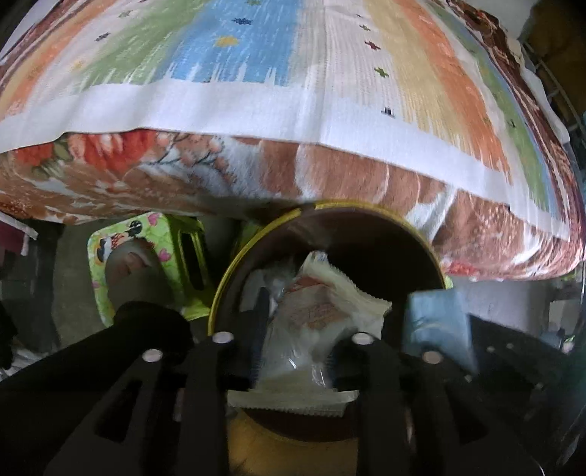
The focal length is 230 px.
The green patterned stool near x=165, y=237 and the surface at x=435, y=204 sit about 44 cm from each other.
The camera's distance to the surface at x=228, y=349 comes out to 7 cm.
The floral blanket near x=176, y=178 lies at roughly 17 cm from the camera.
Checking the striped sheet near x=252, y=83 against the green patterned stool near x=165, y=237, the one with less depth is the striped sheet.
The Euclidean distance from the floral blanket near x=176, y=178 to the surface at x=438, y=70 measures 36 cm.
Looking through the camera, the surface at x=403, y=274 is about 26 cm away.
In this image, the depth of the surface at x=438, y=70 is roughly 21 cm.
